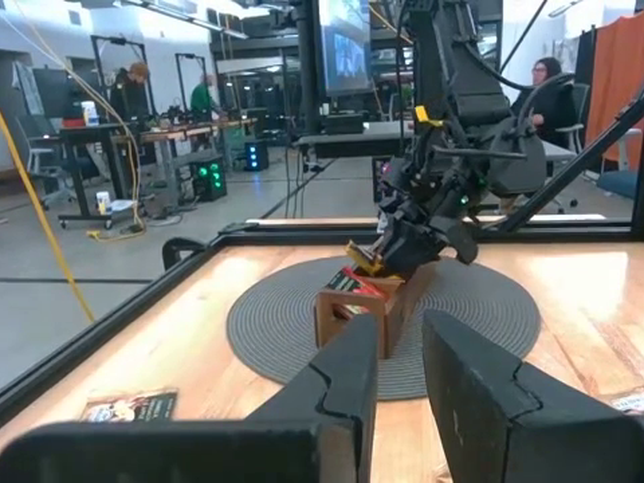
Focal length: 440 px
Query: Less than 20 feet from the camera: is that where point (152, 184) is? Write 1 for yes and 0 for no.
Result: 1
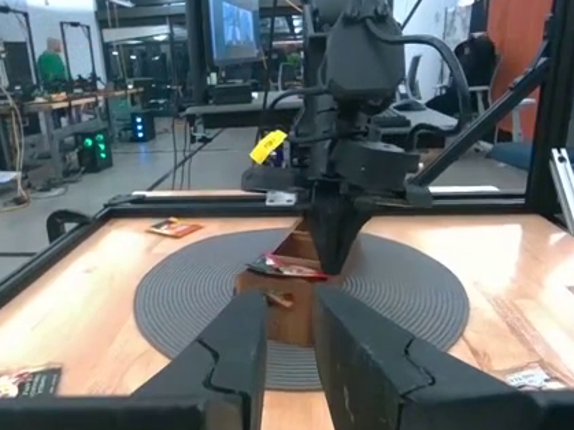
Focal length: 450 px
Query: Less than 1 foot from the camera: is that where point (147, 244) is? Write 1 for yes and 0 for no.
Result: 0
